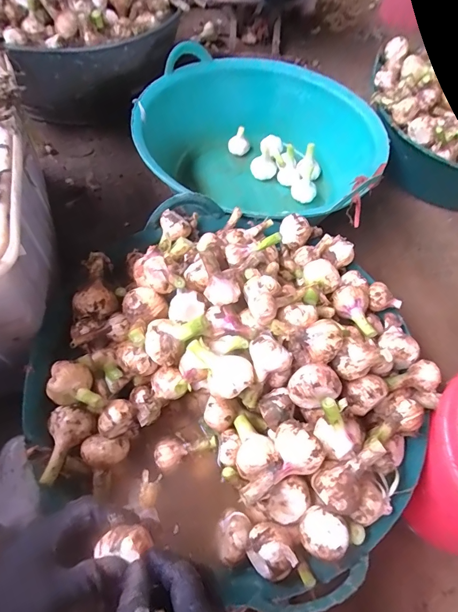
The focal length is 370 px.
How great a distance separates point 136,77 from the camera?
3.341 feet

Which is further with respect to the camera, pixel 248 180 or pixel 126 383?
pixel 248 180

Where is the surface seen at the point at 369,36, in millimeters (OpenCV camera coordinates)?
(519, -995, 1357)

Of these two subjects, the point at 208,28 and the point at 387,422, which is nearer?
the point at 387,422

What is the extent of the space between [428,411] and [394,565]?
0.26m

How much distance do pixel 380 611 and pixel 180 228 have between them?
641 mm

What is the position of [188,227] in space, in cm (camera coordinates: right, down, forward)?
(-6.6, -12.9, 60.4)

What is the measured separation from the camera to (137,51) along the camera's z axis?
934mm

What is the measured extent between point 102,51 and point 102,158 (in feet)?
0.81

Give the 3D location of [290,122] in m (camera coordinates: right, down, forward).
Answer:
(0.164, -0.491, 0.985)

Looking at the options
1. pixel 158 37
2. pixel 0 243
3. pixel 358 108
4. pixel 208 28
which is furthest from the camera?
pixel 208 28

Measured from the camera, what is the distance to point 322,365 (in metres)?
0.44

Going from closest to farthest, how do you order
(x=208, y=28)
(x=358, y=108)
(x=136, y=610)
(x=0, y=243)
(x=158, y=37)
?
(x=136, y=610), (x=0, y=243), (x=358, y=108), (x=158, y=37), (x=208, y=28)

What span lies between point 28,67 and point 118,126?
0.24m

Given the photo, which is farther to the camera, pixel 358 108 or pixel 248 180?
pixel 248 180

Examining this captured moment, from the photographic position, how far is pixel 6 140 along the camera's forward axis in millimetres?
431

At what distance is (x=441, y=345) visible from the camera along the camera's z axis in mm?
703

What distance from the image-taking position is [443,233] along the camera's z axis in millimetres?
900

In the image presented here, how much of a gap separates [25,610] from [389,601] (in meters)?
0.53

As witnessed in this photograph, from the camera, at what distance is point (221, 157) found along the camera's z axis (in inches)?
39.31

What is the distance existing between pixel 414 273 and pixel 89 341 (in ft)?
2.33

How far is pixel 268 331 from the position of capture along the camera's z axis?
1.545 ft

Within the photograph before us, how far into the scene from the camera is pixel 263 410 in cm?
46.0
